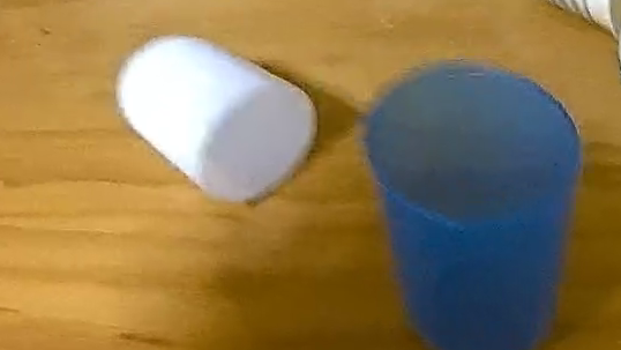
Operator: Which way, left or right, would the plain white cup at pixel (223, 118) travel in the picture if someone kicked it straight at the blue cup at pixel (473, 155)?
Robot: right
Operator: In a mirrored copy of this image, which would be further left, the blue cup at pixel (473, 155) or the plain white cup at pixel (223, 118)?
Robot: the blue cup
